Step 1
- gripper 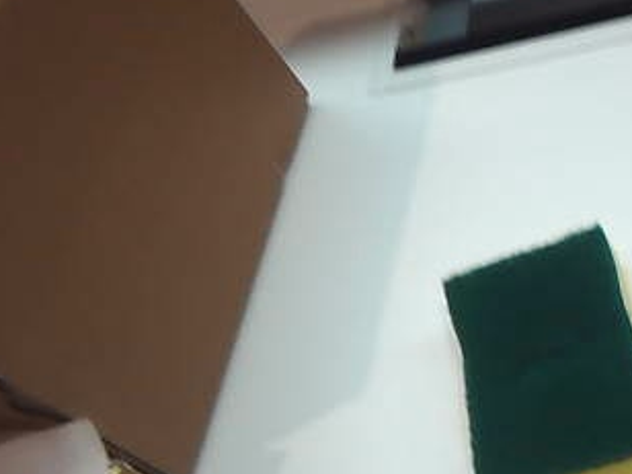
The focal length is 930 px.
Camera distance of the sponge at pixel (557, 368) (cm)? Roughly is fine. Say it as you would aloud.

Thirty-three centimetres.

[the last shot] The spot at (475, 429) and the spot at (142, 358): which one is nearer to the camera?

The spot at (475, 429).

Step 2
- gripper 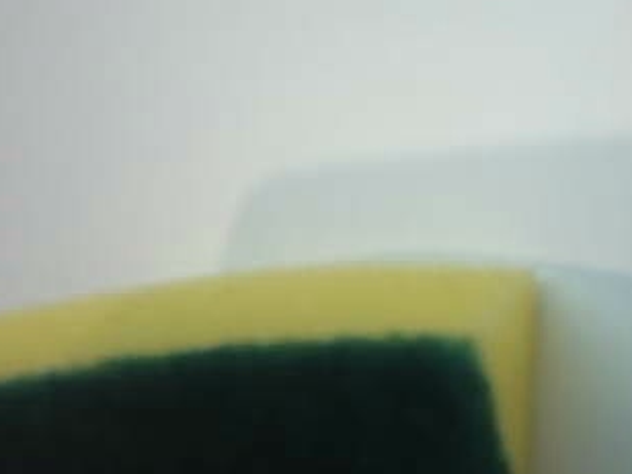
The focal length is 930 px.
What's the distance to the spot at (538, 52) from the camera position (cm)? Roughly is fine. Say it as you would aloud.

Nine centimetres.

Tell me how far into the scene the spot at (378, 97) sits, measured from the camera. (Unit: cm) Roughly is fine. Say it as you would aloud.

Ten centimetres.

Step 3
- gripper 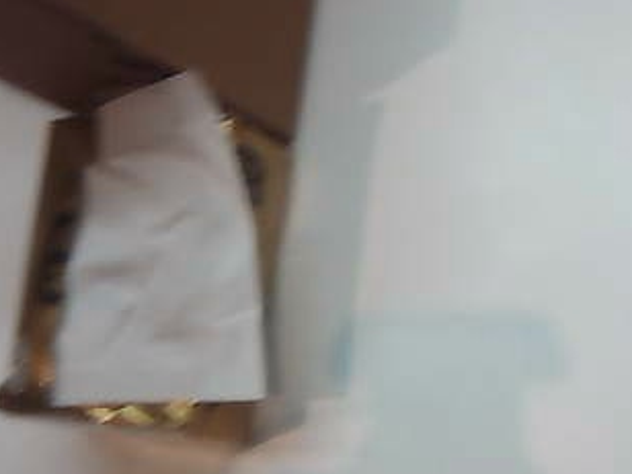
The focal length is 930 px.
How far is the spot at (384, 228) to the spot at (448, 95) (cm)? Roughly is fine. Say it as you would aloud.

Six centimetres.

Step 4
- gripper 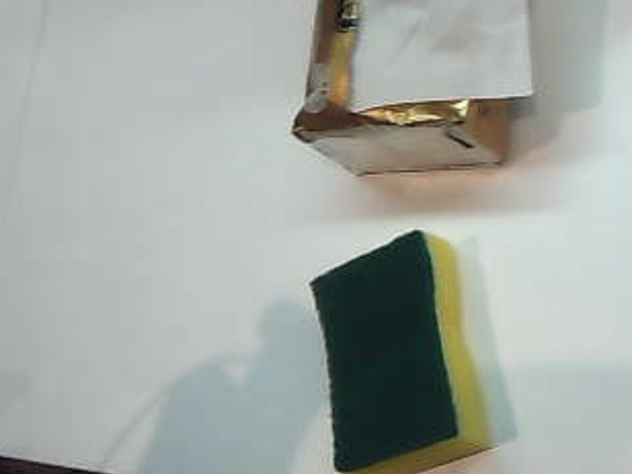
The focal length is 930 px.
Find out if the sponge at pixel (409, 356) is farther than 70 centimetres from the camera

Nope.

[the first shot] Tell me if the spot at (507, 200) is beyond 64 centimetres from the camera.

Nope.

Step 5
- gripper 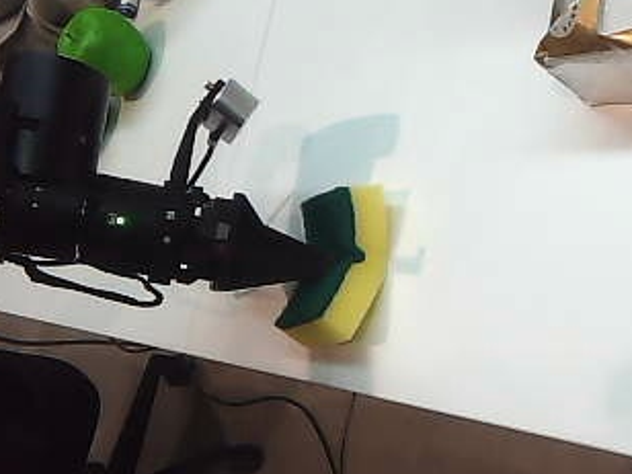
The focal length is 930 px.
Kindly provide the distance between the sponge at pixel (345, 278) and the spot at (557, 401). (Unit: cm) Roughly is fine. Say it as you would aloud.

Eighteen centimetres.

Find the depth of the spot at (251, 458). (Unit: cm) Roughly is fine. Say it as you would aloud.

One hundred ninety-four centimetres.

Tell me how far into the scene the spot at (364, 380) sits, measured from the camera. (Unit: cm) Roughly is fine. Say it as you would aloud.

Fifty-eight centimetres.

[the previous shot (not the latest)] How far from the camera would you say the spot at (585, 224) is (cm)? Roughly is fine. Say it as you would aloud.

Forty-one centimetres.

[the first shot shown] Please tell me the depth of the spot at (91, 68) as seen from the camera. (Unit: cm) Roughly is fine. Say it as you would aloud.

Forty centimetres.

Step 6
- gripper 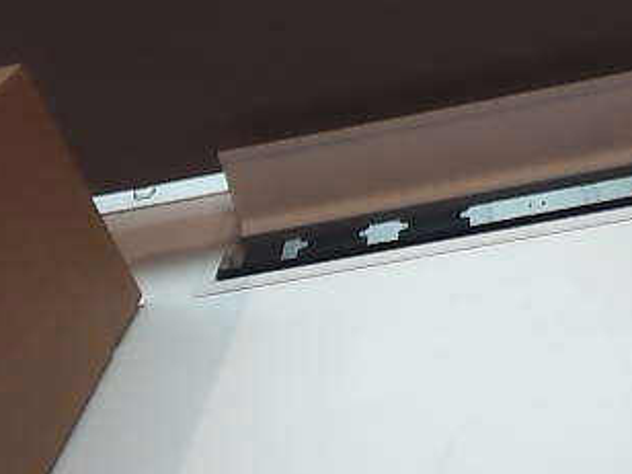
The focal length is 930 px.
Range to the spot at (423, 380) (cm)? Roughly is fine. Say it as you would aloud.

Fifty-two centimetres.

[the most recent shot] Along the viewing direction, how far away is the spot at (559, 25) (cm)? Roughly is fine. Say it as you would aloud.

Sixty-nine centimetres.

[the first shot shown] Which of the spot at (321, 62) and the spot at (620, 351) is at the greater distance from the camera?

The spot at (321, 62).

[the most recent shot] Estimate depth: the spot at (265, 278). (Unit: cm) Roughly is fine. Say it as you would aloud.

Sixty-seven centimetres.

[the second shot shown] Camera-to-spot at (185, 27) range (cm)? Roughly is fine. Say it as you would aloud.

Twelve centimetres.

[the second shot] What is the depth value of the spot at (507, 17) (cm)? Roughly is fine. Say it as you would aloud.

Nine centimetres.

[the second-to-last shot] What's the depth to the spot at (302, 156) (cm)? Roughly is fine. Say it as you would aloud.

Seventy-one centimetres.

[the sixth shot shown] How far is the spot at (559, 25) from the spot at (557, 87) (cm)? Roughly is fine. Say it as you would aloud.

Five centimetres.

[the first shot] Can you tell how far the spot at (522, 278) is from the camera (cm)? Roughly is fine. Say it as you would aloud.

Thirty-six centimetres.

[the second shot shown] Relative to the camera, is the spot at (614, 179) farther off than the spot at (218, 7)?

Nope.

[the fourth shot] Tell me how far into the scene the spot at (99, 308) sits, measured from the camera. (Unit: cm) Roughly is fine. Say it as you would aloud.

Sixty-five centimetres.

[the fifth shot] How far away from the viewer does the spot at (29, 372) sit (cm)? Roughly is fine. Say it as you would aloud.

One hundred eighty-six centimetres.

